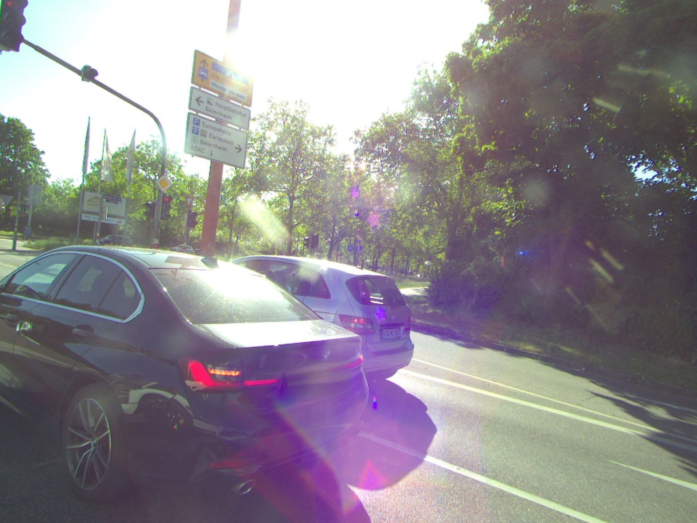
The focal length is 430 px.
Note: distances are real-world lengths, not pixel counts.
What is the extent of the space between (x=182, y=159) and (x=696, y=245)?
129 ft

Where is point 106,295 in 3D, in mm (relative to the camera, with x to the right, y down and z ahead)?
(-1650, 224, 2972)

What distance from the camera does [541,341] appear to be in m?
12.1

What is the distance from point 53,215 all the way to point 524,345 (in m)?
69.0

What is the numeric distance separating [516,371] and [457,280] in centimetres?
935

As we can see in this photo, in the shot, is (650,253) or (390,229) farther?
(390,229)

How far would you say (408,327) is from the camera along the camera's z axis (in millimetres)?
5919

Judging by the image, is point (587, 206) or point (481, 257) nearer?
point (587, 206)

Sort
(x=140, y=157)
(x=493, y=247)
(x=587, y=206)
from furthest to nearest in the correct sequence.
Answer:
(x=140, y=157), (x=493, y=247), (x=587, y=206)

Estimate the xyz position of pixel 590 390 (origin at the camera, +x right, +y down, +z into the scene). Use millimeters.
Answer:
(4365, 2244, 7591)

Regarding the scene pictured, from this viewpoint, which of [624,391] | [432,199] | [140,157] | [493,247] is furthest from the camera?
[140,157]

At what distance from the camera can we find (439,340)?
11.8m

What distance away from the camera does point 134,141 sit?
118 ft

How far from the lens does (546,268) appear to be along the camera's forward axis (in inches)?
594

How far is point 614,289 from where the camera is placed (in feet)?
41.6

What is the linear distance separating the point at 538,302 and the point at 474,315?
2.24 m

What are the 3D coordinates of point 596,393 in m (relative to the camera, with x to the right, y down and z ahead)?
(4.40, 2.25, 7.43)

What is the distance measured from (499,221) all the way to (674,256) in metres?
5.95

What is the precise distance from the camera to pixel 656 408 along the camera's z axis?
6.88 m

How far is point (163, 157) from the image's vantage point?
39381mm

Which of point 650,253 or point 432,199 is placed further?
point 432,199

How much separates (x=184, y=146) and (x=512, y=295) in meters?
11.9

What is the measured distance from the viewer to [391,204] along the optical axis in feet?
105
